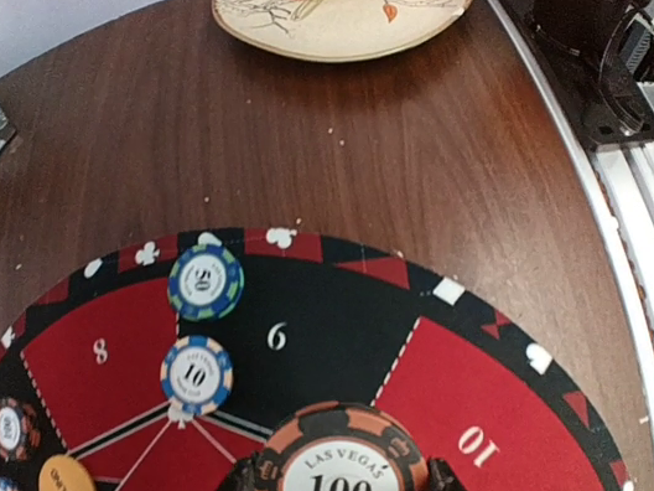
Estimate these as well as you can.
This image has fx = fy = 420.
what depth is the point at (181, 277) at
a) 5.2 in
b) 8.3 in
b
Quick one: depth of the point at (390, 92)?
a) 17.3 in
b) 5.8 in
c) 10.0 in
c
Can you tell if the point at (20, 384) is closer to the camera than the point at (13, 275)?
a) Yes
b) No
a
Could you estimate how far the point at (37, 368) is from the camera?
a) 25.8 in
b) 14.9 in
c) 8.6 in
c
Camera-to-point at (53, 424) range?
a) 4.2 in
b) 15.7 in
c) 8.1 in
c
